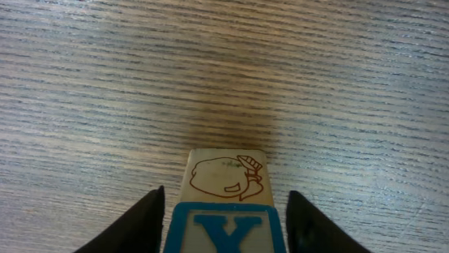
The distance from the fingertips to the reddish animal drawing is 14 mm.
